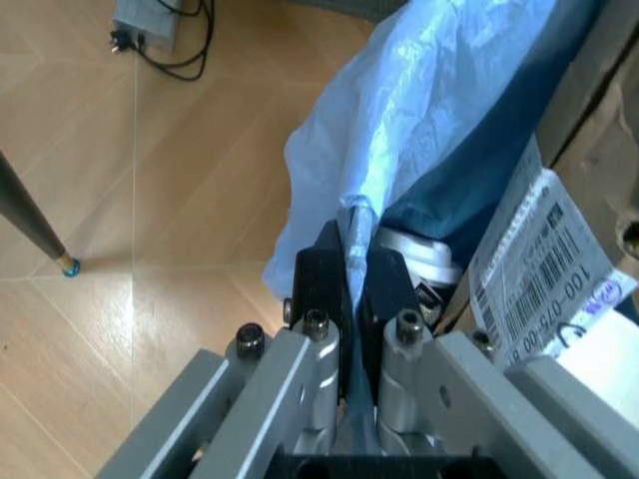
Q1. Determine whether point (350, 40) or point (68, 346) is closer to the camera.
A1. Point (68, 346) is closer to the camera.

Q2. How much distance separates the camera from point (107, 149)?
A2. Depth: 30.0 inches.

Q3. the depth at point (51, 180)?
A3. Its depth is about 28.2 inches.

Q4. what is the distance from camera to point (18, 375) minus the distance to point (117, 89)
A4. Roughly -5.7 inches.

